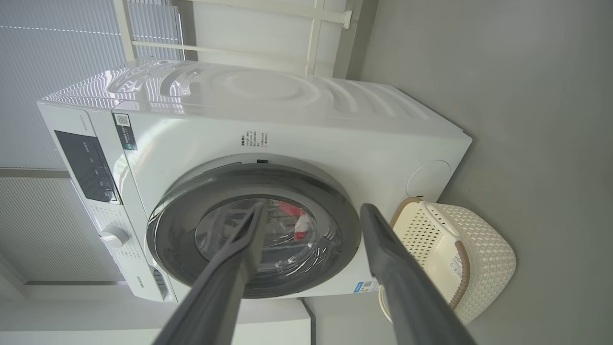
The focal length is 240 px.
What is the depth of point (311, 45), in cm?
116.6
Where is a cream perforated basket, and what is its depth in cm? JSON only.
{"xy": [483, 254], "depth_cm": 39.0}
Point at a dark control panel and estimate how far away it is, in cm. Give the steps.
Position in the image: (88, 166)
Edges: (75, 133), (106, 202)
Apparent size = √((106 - 75)² + (202 - 133)²) = 76 px
True size ≈ 14.8 cm
Distance = focal length × true size / apparent size = 240 × 14.8 / 76 = 46.7 cm
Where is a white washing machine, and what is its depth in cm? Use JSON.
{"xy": [287, 120], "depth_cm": 43.1}
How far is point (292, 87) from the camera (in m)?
0.625
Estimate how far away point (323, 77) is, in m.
0.802
